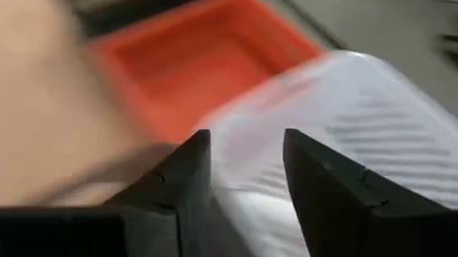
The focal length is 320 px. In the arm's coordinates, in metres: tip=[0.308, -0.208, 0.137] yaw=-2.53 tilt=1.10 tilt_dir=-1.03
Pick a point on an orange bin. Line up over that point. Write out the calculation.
Orange bin: at (192, 56)
Where the gripper would land: (223, 202)
Offset right in the picture ≈ -0.017 m
Offset up in the picture ≈ 0.162 m
Picture right, in the arm's axes = (cos(yaw), sin(yaw)) = (cos(-2.53), sin(-2.53)) = (-0.819, -0.574)
Picture up, in the arm's axes = (-sin(yaw), cos(yaw)) = (0.574, -0.819)
Move = offset right × picture right + offset up × picture up = -0.017 × (-0.819, -0.574) + 0.162 × (0.574, -0.819) = (0.107, -0.123) m
Target = tip + move = (0.308, -0.208) + (0.107, -0.123) = (0.415, -0.331) m
Length of the move = √(0.107² + (-0.123)²) = 0.163 m
Already lined up (within 0.02 m)? 0.163 ≥ 0.02, so no
